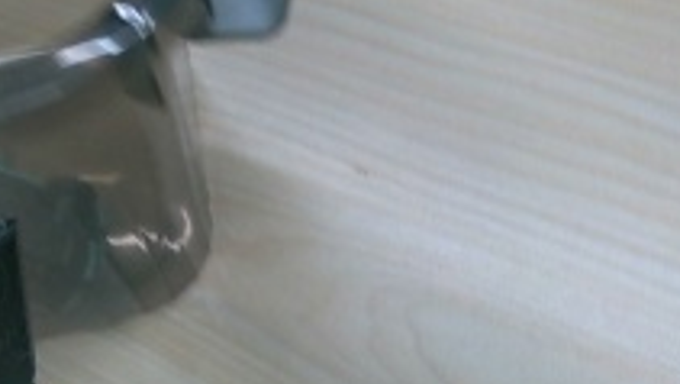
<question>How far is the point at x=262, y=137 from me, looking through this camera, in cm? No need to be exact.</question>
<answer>26 centimeters</answer>
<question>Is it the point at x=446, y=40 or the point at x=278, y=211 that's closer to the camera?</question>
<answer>the point at x=278, y=211</answer>
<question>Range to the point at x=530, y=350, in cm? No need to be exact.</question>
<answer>22 centimeters</answer>
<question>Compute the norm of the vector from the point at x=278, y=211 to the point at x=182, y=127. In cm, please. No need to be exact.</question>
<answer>5 centimeters</answer>
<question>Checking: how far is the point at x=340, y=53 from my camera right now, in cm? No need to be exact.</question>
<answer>28 centimeters</answer>
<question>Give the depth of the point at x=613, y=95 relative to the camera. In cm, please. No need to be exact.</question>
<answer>27 centimeters</answer>
